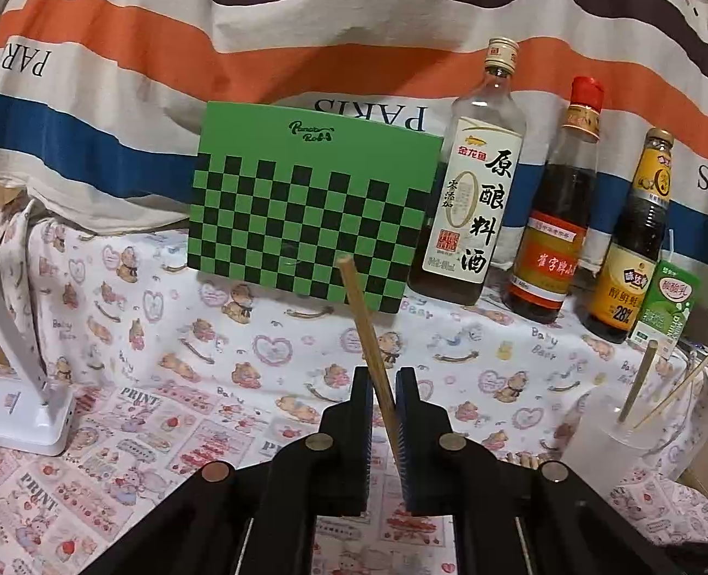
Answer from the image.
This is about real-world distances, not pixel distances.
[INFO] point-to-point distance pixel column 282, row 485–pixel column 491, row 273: 33 centimeters
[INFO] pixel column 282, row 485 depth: 6 centimeters
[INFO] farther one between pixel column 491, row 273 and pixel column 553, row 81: pixel column 491, row 273
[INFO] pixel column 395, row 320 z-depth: 27 centimeters
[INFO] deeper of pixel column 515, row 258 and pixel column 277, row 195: pixel column 515, row 258
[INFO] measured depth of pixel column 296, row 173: 22 centimeters
